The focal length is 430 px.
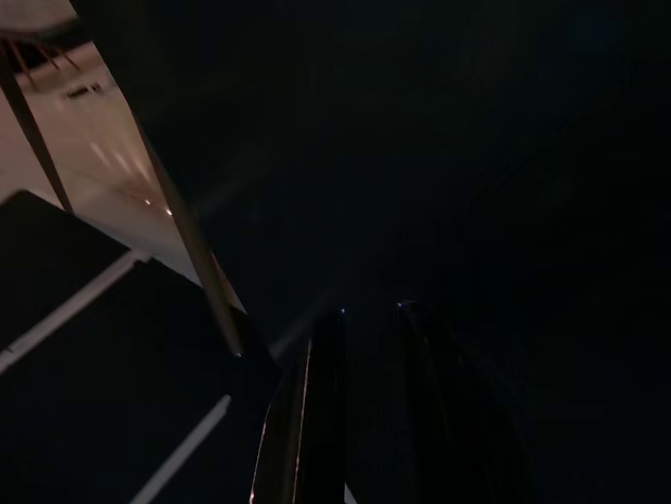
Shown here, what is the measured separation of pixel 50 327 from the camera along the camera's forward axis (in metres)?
1.058

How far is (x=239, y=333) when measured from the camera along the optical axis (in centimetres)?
92.2

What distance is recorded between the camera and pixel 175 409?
2.782ft

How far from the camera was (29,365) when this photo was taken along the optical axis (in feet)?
3.234

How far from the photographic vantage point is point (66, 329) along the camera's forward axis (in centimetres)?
104.4

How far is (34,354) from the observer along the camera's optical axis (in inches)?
39.57

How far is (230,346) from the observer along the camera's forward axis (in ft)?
2.949

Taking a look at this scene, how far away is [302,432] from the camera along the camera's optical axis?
0.236 feet

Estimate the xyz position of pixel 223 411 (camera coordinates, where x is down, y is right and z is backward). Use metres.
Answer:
(0.308, -0.216, -0.827)

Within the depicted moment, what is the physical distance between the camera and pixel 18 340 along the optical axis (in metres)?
1.045
